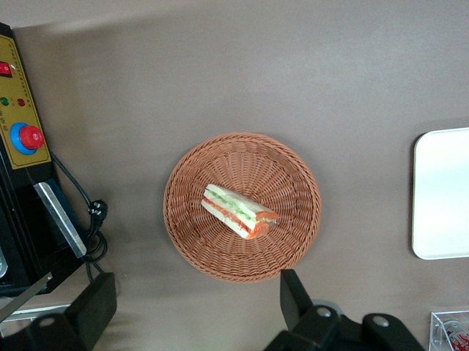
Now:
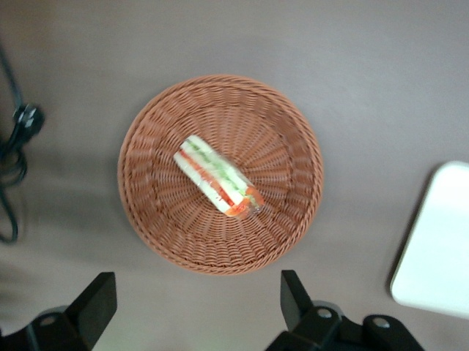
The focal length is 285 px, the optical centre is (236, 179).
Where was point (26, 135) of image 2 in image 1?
[99, 221]
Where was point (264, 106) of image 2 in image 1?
[253, 146]
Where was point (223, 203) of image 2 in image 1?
[243, 231]
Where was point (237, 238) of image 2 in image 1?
[269, 247]
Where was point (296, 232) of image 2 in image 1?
[310, 231]
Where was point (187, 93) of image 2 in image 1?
[195, 158]
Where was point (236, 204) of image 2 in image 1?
[252, 229]
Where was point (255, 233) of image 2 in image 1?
[282, 239]
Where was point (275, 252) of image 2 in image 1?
[300, 251]
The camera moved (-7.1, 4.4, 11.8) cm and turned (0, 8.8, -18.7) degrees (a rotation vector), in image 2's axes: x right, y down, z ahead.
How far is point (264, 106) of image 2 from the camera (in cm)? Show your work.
Same point in image 1: (253, 146)
Lens distortion: small
Without the rotation = (253, 146) rotated by (0, -8.8, 18.7) degrees = (220, 146)
Parallax in x = 220 - 264 = -44 px
Pixels from centre = 220 - 236 = -16 px
Depth = (focal length * move right - pixels from centre * move ahead) / parallax = (285 * (-7.1) - (-16) * 11.8) / (-44) = (-2023.5 - (-188.8)) / (-44) = -1834.7 / (-44) = 41.7 cm
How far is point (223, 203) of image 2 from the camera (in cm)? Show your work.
Same point in image 1: (243, 231)
Lens distortion: small
Without the rotation = (243, 231) rotated by (0, -8.8, 18.7) degrees = (182, 224)
Parallax in x = 182 - 223 = -41 px
Pixels from centre = 182 - 236 = -54 px
Depth = (focal length * move right - pixels from centre * move ahead) / parallax = (285 * (-7.1) - (-54) * 11.8) / (-41) = (-2023.5 - (-637.2)) / (-41) = -1386.3 / (-41) = 33.8 cm
